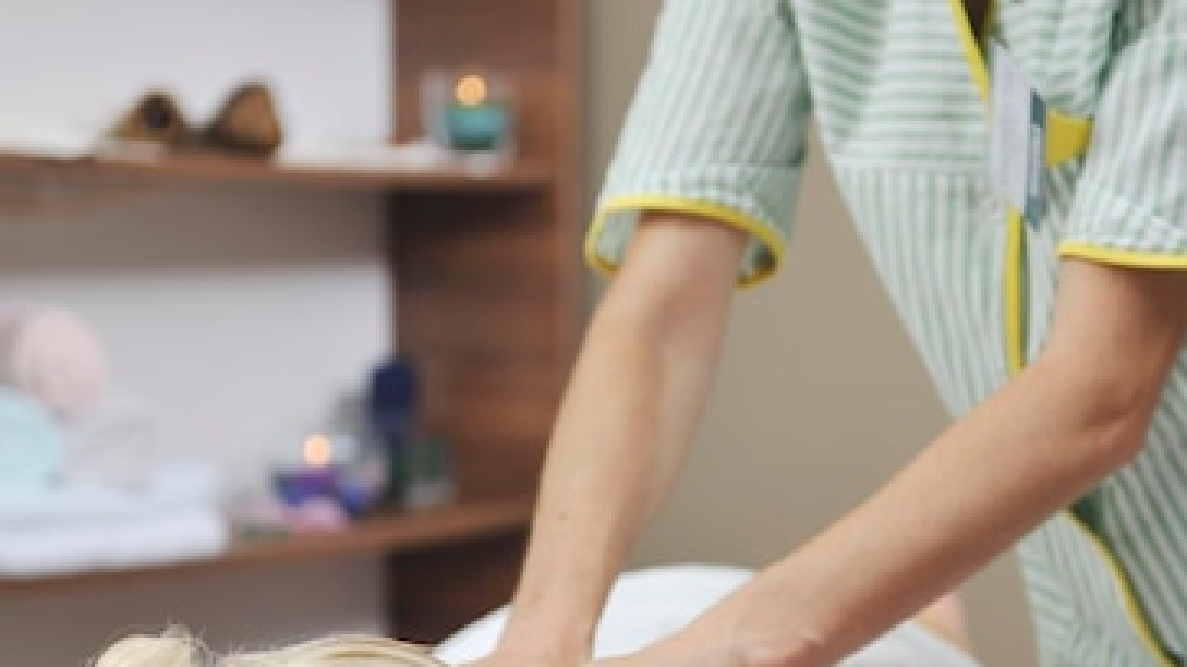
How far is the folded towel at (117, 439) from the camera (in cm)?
307.8
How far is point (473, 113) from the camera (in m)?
3.705
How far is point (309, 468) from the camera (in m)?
3.529
